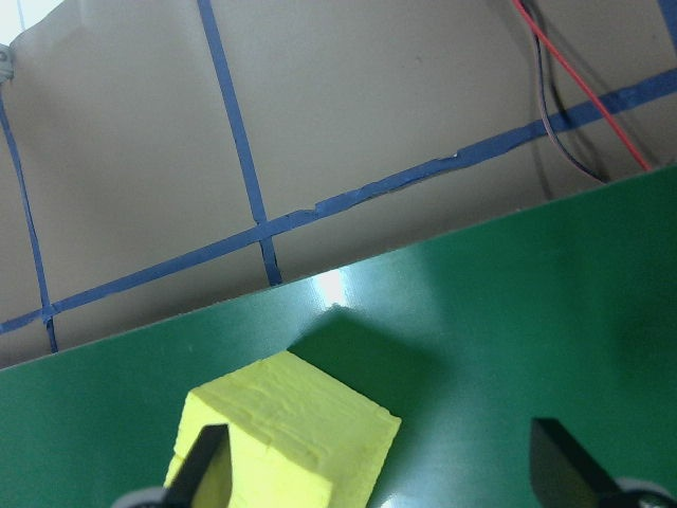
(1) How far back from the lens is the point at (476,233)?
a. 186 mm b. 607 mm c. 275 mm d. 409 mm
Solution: a.
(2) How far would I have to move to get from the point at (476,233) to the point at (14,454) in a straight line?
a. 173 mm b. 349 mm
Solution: b.
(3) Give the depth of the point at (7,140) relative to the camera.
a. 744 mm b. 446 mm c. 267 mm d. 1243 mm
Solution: b.
